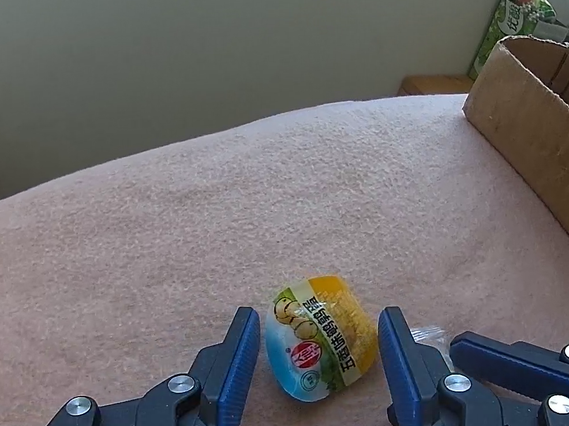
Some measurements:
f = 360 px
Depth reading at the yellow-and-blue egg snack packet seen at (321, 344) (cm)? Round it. about 11cm
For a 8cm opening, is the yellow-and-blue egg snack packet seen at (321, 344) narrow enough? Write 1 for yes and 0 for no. 1
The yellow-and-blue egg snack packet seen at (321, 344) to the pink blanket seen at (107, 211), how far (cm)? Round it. about 11cm
